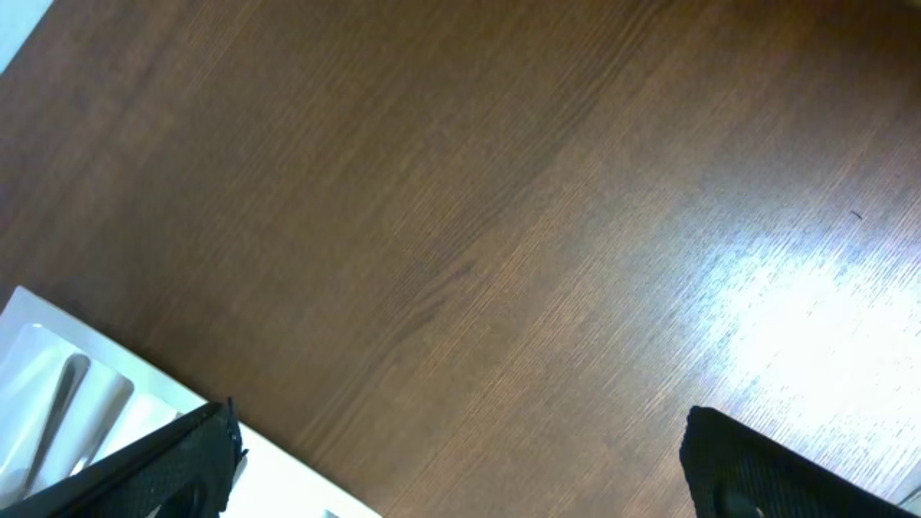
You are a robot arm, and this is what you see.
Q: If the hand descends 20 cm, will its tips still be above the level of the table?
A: Yes
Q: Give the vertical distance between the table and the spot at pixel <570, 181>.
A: Its height is 0.0 cm.
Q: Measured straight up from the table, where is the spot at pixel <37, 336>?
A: It's 3.3 cm up.
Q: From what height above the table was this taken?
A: The camera is at 38.1 cm.
